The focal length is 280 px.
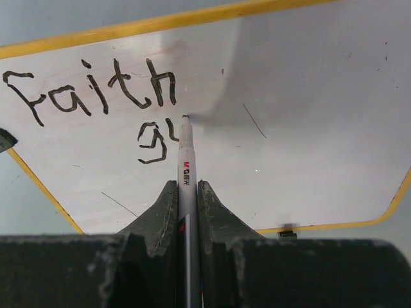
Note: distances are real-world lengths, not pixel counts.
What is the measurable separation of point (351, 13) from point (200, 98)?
8.7 centimetres

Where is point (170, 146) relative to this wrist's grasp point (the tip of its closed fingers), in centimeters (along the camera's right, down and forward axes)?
(-1.7, -2.3, 4.5)

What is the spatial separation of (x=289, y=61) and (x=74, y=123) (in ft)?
0.456

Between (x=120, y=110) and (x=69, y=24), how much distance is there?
0.776 ft

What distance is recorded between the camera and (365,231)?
0.280 meters

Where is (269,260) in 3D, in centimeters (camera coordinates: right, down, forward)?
(0.8, 1.3, 3.4)

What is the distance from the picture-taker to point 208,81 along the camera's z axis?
159 mm

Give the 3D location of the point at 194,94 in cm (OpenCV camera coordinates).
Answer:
(-0.7, -3.5, 16.5)

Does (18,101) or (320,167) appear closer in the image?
(18,101)

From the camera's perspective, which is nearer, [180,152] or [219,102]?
[180,152]

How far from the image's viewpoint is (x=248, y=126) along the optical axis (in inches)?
7.18

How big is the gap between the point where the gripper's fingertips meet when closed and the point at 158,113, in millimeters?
55

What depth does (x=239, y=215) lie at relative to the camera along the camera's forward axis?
0.832ft

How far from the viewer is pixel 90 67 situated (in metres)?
0.152

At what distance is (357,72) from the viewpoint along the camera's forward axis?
0.156 meters

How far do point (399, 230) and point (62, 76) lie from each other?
0.321m

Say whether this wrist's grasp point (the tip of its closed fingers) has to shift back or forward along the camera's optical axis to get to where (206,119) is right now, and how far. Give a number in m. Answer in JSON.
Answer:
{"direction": "forward", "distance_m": 0.029}

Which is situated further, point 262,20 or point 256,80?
point 256,80

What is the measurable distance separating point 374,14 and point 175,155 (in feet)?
0.454

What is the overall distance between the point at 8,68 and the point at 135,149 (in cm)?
9.0

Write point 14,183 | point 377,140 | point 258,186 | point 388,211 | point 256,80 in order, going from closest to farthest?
1. point 256,80
2. point 377,140
3. point 258,186
4. point 388,211
5. point 14,183

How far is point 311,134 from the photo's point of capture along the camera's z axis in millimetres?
187

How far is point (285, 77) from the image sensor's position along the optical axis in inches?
6.21

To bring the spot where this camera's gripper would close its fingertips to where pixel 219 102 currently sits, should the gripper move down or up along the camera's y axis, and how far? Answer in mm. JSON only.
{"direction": "up", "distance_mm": 49}

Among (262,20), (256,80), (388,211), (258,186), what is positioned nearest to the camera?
(262,20)

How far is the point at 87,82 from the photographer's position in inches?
6.25

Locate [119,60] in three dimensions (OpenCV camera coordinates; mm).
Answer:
(-48, -52, 150)
